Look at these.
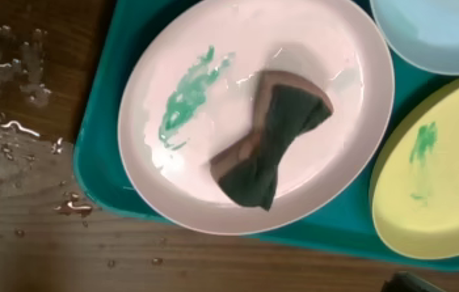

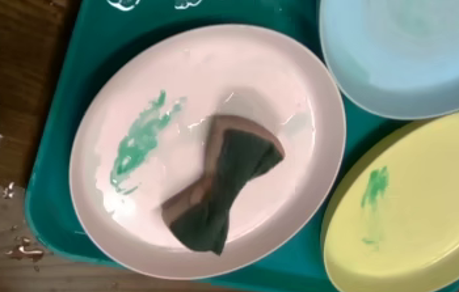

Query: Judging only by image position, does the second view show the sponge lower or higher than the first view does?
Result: Lower
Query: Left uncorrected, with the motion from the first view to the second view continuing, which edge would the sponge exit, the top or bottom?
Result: Bottom
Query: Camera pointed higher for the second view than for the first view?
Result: Yes
